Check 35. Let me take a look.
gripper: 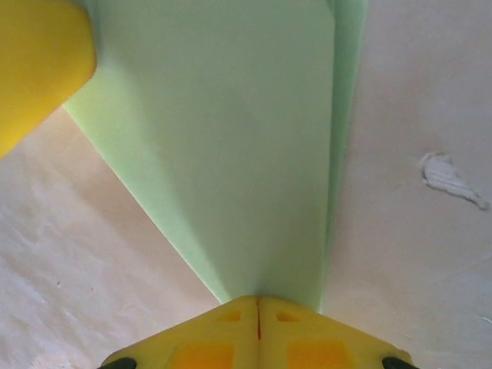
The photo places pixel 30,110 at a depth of 2.9 inches.
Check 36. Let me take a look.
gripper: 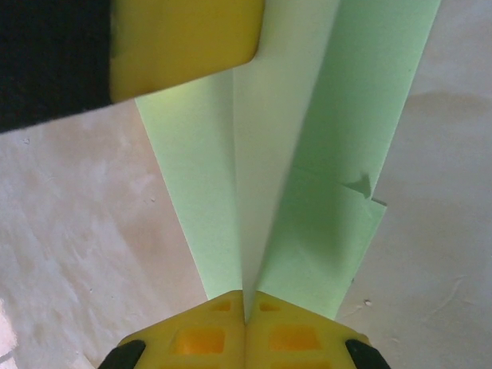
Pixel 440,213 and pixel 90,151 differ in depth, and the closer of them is pixel 440,213.
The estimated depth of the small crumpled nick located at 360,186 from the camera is 3.3 inches.
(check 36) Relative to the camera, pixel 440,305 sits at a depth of 3.0 inches.
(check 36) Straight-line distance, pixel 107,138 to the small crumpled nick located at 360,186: 4.3 inches.
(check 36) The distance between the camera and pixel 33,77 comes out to 1.4 inches.
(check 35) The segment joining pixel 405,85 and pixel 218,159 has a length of 1.6 inches.
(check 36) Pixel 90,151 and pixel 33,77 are 4.7 inches apart.
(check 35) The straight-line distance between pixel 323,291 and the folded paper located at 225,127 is 1.6 inches.
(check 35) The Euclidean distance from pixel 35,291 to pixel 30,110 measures 3.7 inches.
